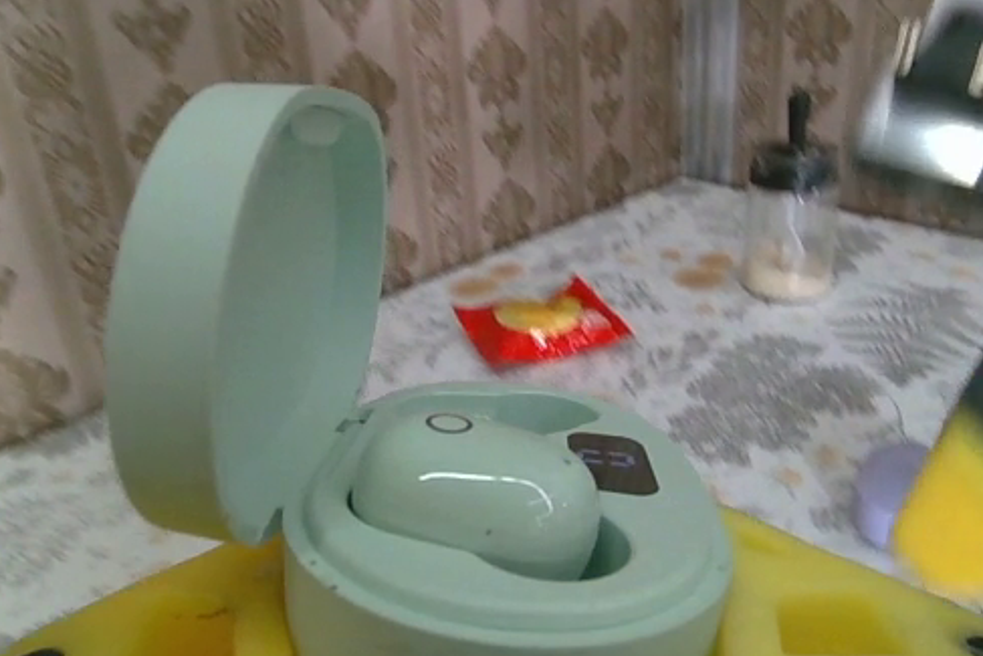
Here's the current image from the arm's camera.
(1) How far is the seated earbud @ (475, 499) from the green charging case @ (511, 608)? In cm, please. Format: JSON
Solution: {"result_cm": 1.0}
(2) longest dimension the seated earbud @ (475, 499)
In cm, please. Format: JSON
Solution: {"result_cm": 2.1}
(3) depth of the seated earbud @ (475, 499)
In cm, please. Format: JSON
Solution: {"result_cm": 6.2}
